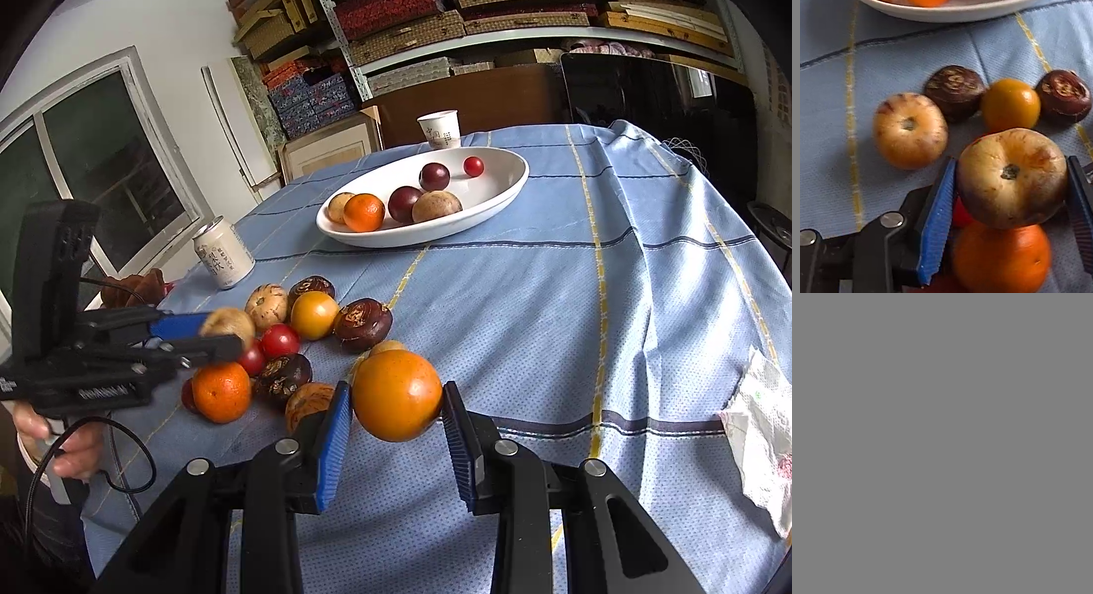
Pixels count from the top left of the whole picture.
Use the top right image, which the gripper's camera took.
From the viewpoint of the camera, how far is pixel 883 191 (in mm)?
188

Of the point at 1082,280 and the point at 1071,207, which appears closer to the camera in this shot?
the point at 1071,207

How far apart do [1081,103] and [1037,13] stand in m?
0.120

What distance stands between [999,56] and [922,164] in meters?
0.113

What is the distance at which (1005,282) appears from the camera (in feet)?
0.394

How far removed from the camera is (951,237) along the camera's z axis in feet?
0.530

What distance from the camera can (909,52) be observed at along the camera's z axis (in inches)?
9.44

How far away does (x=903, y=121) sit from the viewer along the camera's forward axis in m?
0.173

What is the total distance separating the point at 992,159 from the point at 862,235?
0.056m

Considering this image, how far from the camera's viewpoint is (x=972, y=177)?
0.365 feet

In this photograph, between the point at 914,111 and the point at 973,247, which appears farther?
the point at 914,111

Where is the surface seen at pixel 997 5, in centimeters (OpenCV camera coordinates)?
(3.7, -10.9, 20.7)

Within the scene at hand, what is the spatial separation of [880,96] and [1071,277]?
0.591 feet

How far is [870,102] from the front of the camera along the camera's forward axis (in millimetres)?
220

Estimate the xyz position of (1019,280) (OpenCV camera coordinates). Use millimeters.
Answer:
(29, 61, 120)

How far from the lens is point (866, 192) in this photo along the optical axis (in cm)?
18.9

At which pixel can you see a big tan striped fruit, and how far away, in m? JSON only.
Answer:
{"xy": [1012, 177], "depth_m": 0.109}

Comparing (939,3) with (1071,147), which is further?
(939,3)
